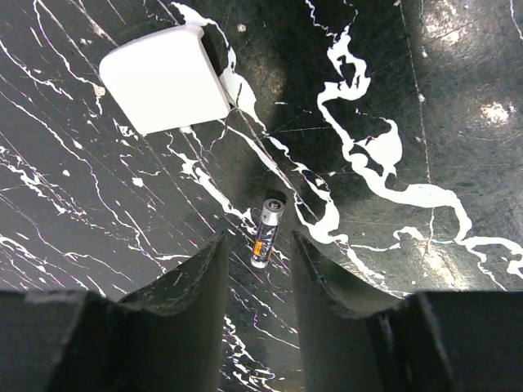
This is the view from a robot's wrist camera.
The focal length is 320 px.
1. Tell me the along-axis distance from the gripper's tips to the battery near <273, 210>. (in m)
About 0.010 m.
